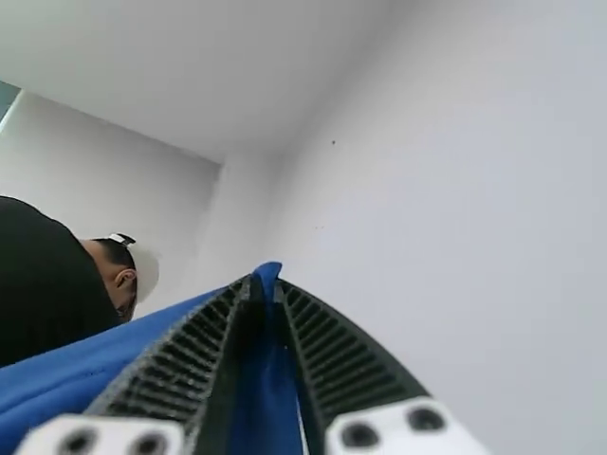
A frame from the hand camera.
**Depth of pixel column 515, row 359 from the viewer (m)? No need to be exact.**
0.38 metres

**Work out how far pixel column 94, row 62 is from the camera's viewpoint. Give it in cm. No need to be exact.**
109 centimetres

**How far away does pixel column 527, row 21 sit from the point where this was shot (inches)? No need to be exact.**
19 inches

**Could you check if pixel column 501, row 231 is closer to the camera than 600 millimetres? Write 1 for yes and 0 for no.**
1

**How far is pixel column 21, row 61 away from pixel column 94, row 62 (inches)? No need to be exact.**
9 inches

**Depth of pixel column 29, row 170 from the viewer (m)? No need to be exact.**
1.30 metres

